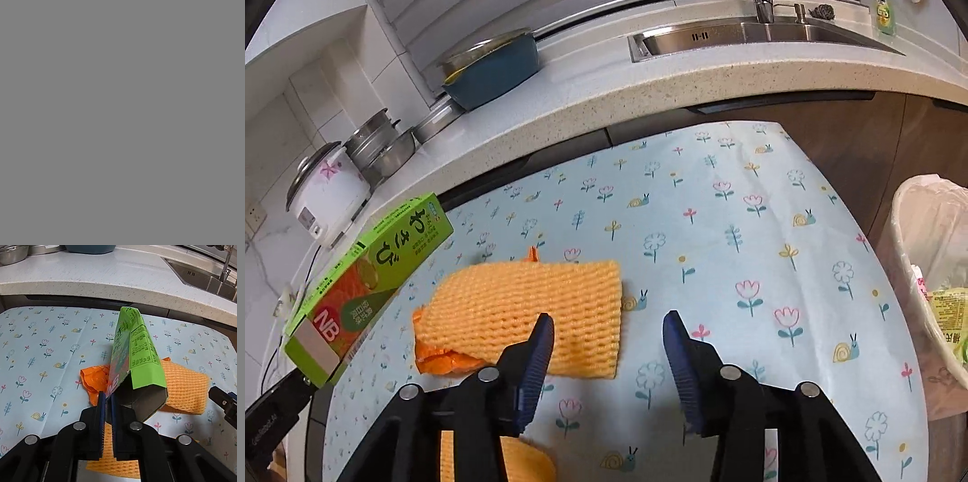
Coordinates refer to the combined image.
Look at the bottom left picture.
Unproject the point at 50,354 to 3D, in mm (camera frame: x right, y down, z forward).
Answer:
(-127, -16, 275)

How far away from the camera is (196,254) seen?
0.697m

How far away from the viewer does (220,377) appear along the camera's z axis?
287 mm

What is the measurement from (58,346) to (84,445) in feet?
0.838

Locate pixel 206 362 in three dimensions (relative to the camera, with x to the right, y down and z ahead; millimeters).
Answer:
(192, 0, 309)

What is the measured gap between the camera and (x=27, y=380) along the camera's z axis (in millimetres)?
232

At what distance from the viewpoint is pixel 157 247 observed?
0.686 metres

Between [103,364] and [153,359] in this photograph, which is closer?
[153,359]

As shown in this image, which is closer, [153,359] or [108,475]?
[153,359]

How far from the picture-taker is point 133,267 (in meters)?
0.458

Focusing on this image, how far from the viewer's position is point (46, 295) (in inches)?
14.31

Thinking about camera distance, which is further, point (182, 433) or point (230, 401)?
point (182, 433)

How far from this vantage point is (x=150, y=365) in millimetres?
96

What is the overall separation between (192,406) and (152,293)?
27.4 cm

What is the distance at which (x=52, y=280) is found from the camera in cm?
33.1

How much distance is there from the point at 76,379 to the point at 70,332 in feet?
0.401

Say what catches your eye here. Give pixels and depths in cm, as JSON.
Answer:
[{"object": "green wasabi box", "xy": [137, 357], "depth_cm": 11.0}]

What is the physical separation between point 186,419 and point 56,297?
0.402 metres
